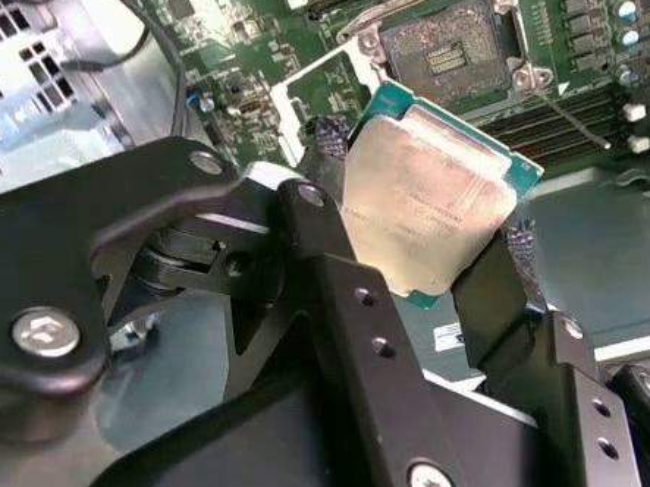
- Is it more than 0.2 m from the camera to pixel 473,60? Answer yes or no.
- Yes
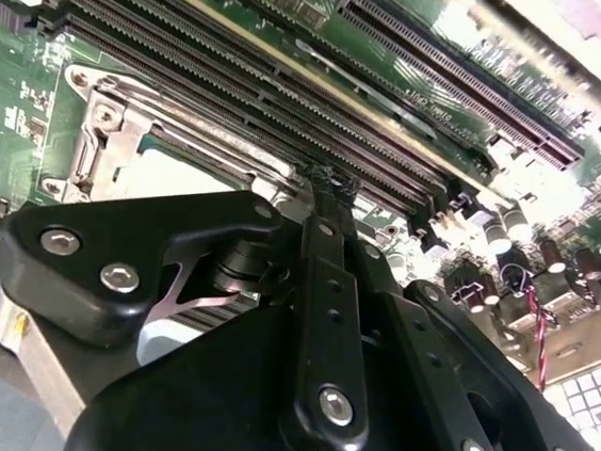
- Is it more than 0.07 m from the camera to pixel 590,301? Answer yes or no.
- Yes
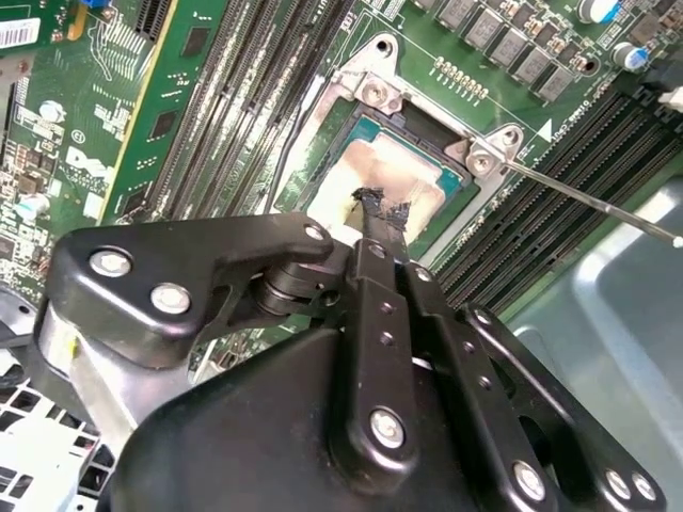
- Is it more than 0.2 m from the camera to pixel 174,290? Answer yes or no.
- No
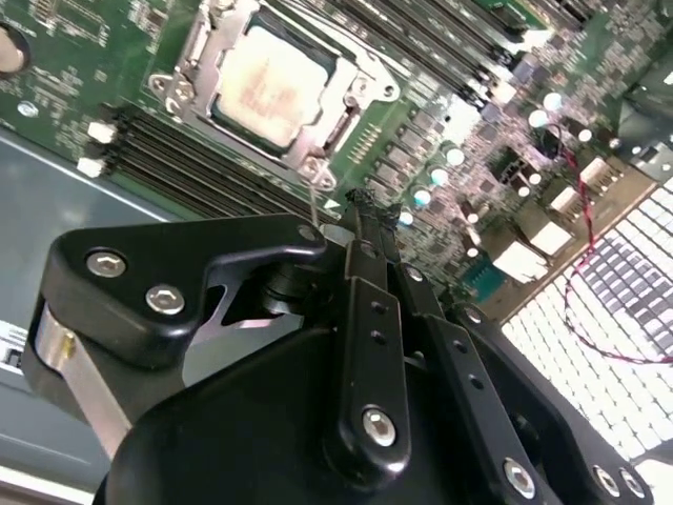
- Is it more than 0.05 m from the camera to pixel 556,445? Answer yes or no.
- Yes
